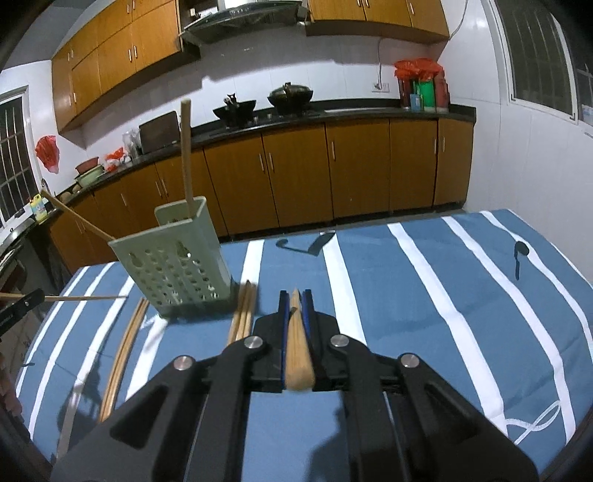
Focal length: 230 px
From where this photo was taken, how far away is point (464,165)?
129.8cm
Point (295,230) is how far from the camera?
160.7cm
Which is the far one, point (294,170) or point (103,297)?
Point (294,170)
